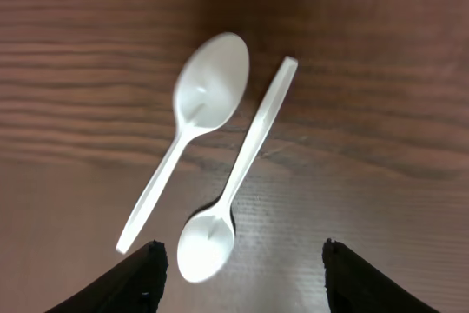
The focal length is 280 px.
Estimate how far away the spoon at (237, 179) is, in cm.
19.5
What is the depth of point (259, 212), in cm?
19.3
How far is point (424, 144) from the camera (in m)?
0.175
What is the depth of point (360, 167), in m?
0.181
